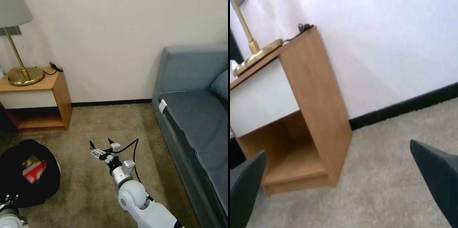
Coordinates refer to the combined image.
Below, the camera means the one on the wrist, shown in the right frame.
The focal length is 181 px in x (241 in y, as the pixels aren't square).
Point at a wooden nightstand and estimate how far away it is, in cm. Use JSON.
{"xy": [313, 95], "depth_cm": 68.2}
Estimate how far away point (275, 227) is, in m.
0.71
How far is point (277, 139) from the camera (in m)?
0.99
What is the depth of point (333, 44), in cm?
81.5
